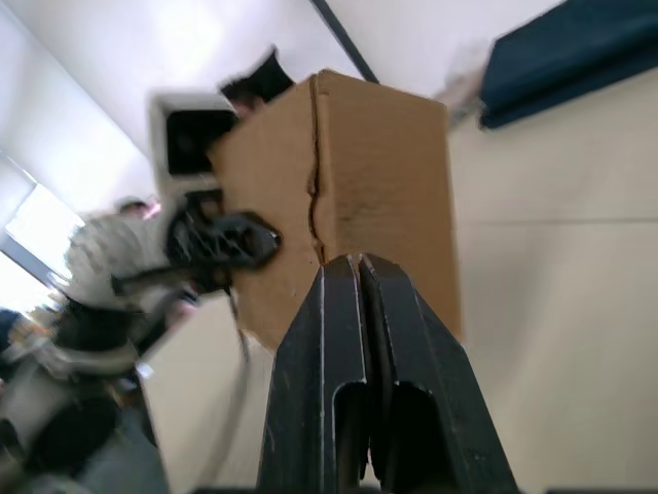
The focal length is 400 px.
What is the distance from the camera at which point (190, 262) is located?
8.59 inches

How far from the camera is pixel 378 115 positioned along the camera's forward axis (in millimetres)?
138

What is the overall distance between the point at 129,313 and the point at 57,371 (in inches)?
2.41

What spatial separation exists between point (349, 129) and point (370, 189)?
0.021m

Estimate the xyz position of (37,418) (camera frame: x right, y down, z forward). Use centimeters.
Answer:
(-20.1, 12.1, 27.8)

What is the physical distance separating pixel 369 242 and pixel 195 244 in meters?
0.113

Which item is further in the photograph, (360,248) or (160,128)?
(160,128)

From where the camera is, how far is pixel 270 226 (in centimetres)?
16.5

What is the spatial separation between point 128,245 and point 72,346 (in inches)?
3.37

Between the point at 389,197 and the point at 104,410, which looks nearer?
the point at 389,197

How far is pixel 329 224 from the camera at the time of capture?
0.131m

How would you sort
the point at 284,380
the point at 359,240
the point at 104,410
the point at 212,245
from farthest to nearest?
the point at 104,410 → the point at 212,245 → the point at 359,240 → the point at 284,380

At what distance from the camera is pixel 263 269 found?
0.180 meters

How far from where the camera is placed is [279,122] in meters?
0.148

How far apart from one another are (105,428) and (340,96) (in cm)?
31.6

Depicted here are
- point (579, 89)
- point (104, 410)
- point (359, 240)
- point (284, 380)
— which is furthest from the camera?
point (579, 89)

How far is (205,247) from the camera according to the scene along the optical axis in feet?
0.676

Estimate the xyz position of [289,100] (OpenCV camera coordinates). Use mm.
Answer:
(-13, -50, 140)

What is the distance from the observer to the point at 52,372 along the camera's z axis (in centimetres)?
29.1

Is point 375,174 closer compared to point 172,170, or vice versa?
point 375,174

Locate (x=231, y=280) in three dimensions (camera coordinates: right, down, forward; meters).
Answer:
(-0.053, 0.020, 0.227)

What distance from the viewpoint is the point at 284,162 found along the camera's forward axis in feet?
0.486

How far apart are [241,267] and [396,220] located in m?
0.082
